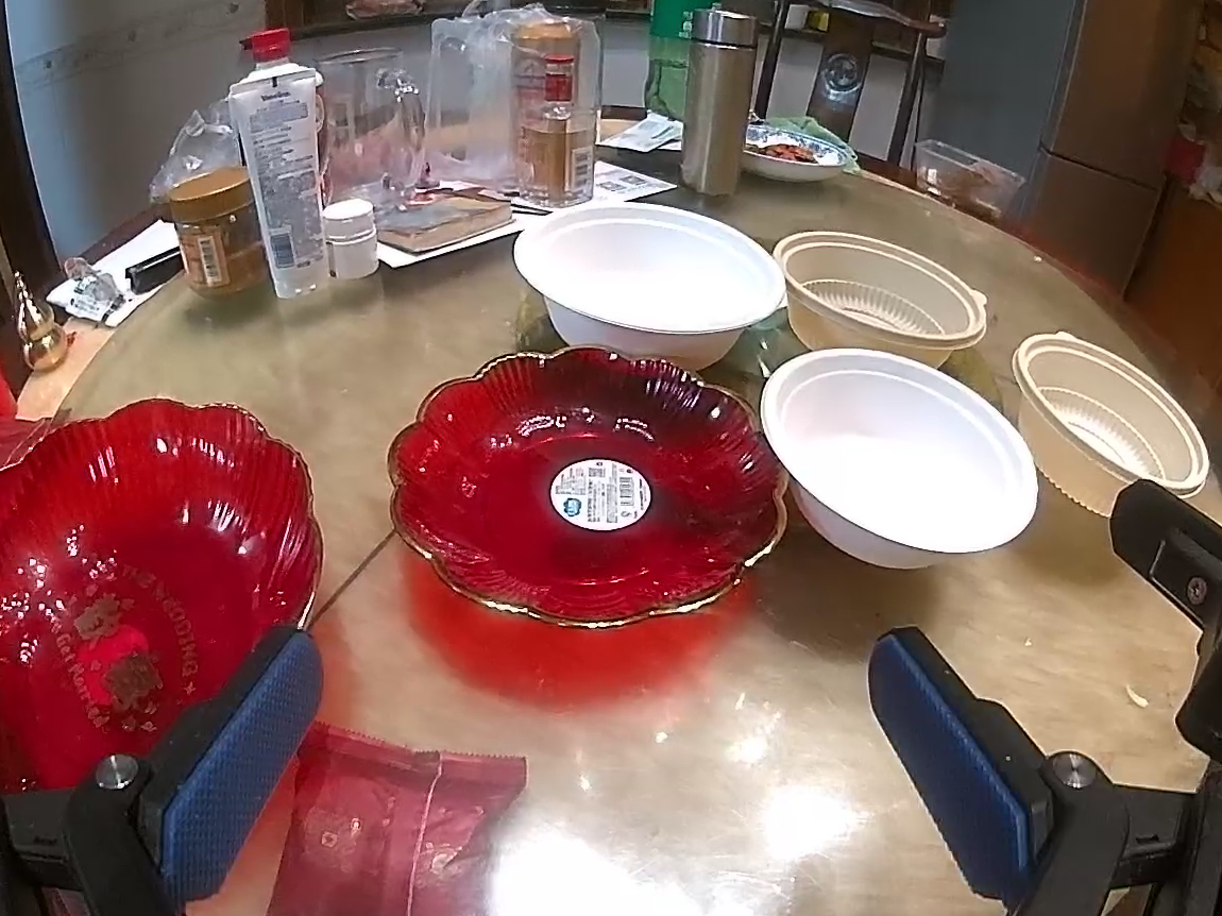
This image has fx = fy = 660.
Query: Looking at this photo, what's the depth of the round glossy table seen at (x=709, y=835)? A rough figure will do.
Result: The round glossy table sits about 0.20 metres away.
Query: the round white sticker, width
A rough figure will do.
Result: Best guess: 0.04 metres.
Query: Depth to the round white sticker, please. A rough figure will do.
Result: Roughly 0.29 metres.
